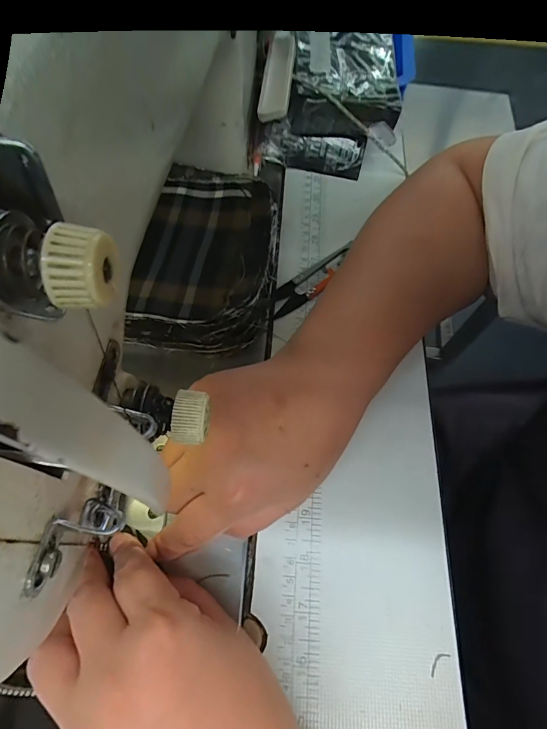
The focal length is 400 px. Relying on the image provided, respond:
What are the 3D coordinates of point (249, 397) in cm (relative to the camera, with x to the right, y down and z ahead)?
(-1.3, 1.7, 21.1)

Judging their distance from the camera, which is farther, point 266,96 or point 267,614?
point 266,96

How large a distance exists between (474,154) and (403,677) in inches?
13.11

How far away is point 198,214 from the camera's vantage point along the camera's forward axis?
28.5 cm

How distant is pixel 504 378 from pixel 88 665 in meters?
0.488

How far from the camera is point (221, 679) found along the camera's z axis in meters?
0.165

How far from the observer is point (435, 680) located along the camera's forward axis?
0.715 feet

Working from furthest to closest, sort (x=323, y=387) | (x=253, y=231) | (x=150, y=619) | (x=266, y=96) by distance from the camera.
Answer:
(x=266, y=96) → (x=253, y=231) → (x=323, y=387) → (x=150, y=619)

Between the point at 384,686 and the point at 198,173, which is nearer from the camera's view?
the point at 384,686

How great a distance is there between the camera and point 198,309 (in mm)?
250

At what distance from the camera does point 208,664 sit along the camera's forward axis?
0.165m

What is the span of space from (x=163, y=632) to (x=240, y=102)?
1.055 ft

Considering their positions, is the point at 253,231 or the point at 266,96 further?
the point at 266,96

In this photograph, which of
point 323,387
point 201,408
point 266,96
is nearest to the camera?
point 201,408

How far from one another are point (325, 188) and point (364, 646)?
0.348m

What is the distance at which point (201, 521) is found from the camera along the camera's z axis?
0.663ft

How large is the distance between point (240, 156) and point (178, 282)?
138mm

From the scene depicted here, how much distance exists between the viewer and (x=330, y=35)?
1.080ft

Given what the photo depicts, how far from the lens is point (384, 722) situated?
0.691 ft

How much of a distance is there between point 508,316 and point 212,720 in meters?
0.293

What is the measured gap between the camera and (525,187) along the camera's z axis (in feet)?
0.835

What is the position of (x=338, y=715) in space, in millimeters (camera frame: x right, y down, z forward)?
(34, 185, 211)

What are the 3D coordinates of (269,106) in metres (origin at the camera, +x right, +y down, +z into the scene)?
(-0.003, -0.195, 0.303)
